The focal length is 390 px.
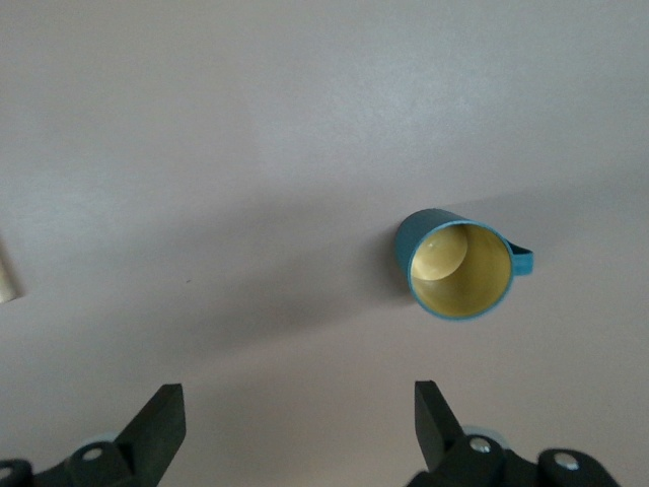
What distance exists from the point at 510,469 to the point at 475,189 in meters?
0.323

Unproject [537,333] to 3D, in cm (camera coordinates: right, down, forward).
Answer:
(22.6, 9.5, 41.8)

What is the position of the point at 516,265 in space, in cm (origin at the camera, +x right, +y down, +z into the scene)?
(15.9, 1.7, 32.8)

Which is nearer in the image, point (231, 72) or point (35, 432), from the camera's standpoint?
point (231, 72)

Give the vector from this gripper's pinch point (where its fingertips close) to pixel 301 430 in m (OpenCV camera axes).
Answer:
(-0.018, 0.153, 0.284)

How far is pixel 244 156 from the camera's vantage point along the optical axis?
382 millimetres

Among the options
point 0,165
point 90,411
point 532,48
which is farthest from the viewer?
point 90,411

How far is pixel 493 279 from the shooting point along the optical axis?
0.339m

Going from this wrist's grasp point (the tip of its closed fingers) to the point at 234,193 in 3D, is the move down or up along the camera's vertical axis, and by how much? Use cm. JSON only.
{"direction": "up", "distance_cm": 11.1}

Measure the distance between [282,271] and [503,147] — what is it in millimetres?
250

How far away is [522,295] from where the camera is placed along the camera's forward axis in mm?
409

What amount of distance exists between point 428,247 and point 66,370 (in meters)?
0.420

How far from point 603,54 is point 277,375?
45.1 centimetres

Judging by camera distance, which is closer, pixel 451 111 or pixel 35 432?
pixel 451 111

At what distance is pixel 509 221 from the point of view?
0.393m

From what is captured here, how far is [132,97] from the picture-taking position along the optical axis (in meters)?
0.372

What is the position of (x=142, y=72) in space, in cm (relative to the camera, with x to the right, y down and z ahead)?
(-17.4, -16.3, 36.7)

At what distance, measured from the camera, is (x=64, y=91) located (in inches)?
14.63

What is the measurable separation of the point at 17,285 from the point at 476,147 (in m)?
0.493

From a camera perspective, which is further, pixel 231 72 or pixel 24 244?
pixel 24 244

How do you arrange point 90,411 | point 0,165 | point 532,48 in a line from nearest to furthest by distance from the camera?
point 532,48
point 0,165
point 90,411

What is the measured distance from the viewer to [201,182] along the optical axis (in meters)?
0.389

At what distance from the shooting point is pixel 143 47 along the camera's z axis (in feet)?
1.188

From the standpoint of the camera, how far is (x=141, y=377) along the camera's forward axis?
43.6 centimetres

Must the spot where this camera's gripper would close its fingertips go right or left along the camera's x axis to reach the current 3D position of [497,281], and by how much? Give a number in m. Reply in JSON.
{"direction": "right", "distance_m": 0.155}

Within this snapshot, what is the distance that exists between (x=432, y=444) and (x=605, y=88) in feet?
1.285

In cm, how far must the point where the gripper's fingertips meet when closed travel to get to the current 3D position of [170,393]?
5.2
